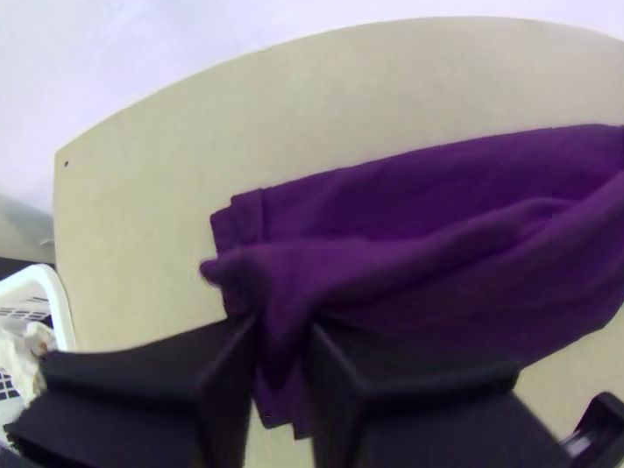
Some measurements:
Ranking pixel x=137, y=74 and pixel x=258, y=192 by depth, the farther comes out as pixel x=137, y=74.
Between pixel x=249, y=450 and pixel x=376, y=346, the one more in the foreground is pixel x=376, y=346.
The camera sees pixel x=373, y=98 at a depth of 9 inches.
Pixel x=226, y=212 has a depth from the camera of 8 inches.
